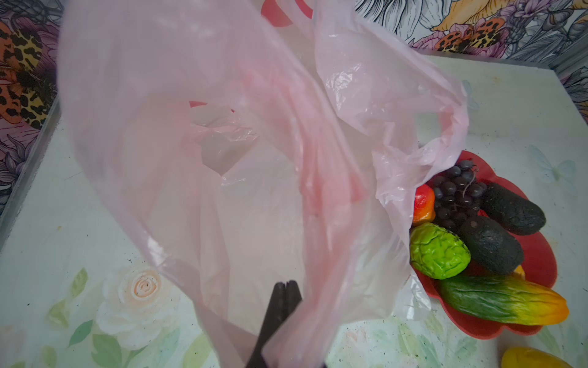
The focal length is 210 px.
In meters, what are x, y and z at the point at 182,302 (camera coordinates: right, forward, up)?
(-0.136, 0.271, -0.153)

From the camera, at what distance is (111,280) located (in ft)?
0.885

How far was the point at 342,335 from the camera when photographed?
0.280m

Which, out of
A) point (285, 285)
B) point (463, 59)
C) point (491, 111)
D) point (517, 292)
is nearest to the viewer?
point (285, 285)

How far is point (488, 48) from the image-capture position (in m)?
0.550

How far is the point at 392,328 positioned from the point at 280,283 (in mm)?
297

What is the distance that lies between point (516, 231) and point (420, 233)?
153 mm

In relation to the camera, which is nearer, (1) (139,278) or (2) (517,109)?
(1) (139,278)

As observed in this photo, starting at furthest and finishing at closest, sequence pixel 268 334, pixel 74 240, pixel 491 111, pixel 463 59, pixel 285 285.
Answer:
1. pixel 463 59
2. pixel 491 111
3. pixel 74 240
4. pixel 285 285
5. pixel 268 334

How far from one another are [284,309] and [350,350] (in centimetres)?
27.6

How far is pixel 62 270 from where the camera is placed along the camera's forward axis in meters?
0.267

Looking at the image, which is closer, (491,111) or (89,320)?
(89,320)

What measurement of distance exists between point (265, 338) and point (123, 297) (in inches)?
11.90

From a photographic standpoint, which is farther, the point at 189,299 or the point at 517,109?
the point at 517,109

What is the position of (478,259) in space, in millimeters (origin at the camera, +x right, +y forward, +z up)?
(249, 268, -100)

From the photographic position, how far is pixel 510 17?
0.480 meters

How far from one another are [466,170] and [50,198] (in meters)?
0.625

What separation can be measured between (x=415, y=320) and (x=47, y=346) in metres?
0.466

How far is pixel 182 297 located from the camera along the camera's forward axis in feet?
0.896

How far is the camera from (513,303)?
0.810 feet

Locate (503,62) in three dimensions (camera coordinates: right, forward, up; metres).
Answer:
(0.586, 0.557, 0.288)

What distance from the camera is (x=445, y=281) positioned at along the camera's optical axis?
0.278 m

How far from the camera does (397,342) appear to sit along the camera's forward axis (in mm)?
285
